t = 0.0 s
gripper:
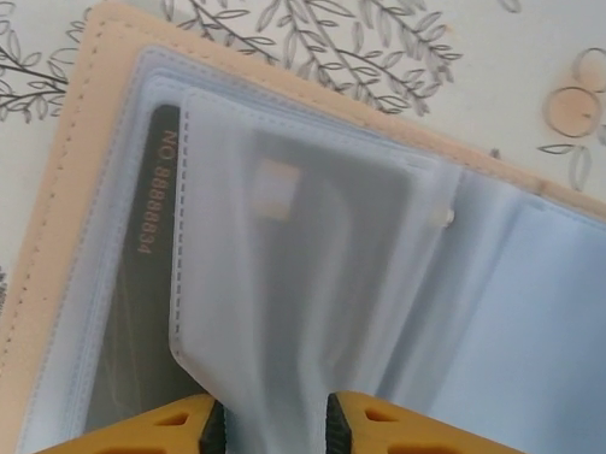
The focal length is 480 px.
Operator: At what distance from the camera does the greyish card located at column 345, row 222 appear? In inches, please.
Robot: 4.1 inches
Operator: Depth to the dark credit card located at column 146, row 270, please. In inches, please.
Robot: 4.0 inches
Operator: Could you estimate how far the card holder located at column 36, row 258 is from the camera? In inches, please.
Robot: 4.0 inches
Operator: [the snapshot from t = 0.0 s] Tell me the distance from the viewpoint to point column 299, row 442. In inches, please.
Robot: 4.2 inches
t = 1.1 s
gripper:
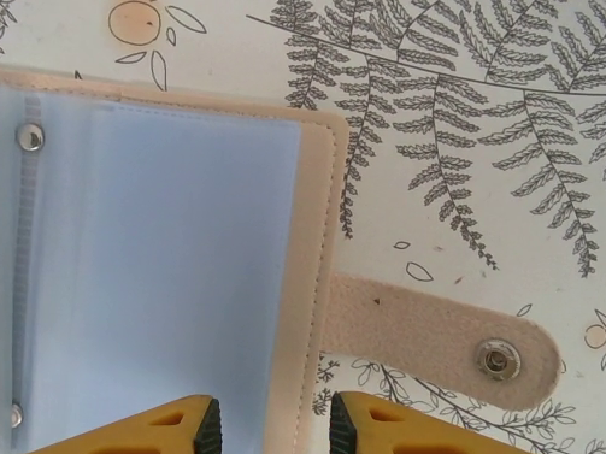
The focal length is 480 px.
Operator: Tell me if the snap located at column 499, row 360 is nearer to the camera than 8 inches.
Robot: yes
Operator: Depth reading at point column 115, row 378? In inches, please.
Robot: 4.6 inches
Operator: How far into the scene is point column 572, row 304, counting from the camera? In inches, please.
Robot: 5.6 inches
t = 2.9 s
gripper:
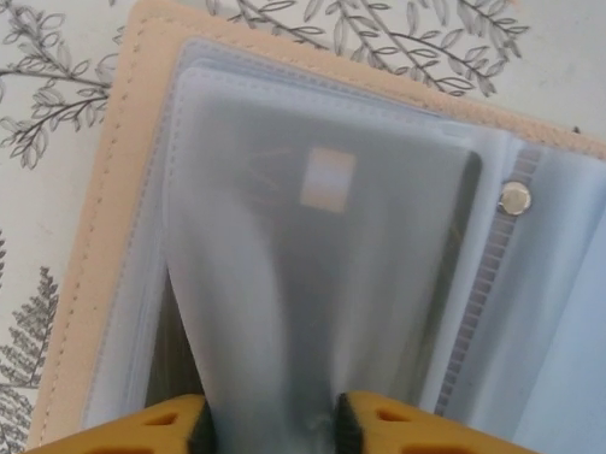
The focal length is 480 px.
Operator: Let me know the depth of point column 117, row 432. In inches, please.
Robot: 2.8 inches
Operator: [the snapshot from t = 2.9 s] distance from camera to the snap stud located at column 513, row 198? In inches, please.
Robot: 3.7 inches
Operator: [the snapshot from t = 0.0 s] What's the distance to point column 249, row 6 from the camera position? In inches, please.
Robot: 4.0 inches
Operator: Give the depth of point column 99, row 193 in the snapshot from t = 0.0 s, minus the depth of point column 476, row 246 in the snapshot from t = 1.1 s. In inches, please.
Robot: -1.4 inches
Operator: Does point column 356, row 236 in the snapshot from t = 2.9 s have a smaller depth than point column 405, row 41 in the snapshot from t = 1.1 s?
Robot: yes
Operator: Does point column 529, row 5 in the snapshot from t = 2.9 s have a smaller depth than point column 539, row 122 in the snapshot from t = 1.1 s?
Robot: yes
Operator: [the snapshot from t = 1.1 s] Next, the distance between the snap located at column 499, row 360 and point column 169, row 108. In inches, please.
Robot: 4.5 inches
